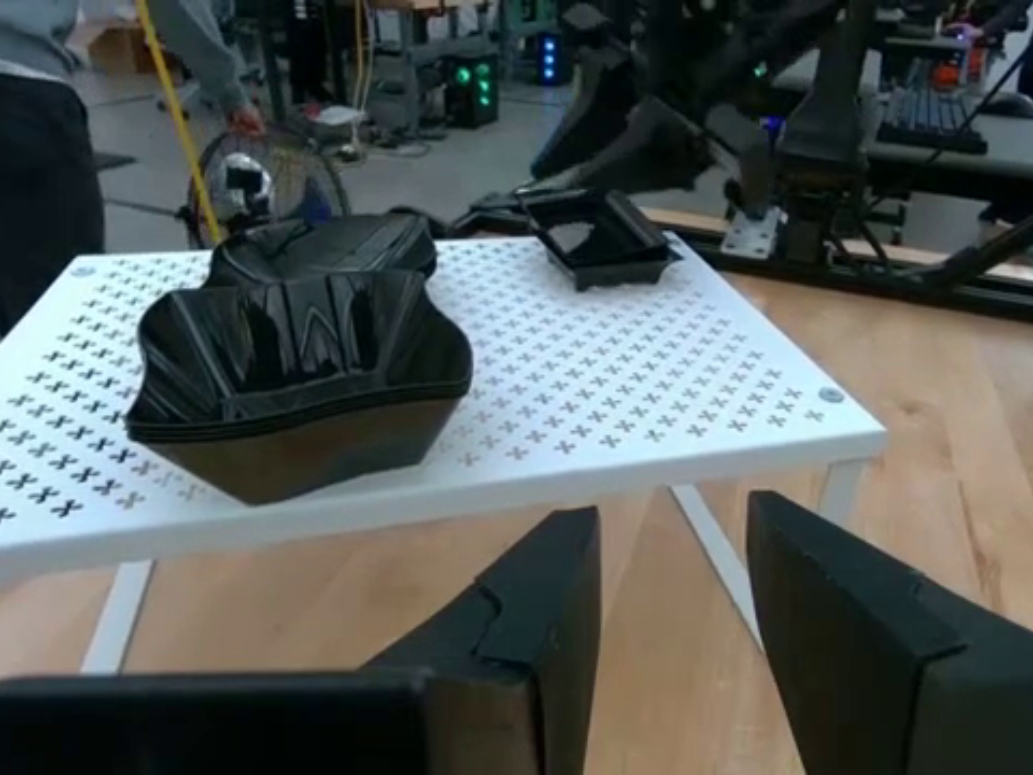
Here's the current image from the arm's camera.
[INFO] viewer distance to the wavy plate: 236 mm
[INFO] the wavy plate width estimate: 86 mm
